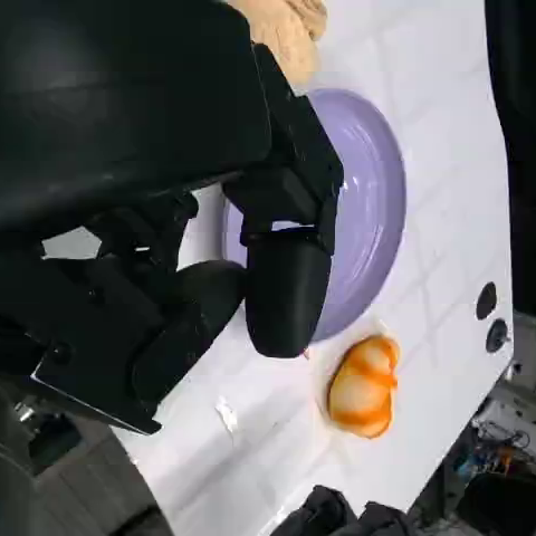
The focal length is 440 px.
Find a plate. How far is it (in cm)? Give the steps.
Location: (375, 211)
Opposite edges: (355, 94), (360, 314)
Span in pixels = √((360 − 355)² + (314 − 94)²) = 220 px
True span ≈ 18.6 cm
Depth = focal length × true span ÷ span in pixels = 440 × 18.6 ÷ 220 = 37.2 cm
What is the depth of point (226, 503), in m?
0.37
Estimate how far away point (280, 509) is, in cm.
42.5
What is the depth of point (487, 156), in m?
0.54
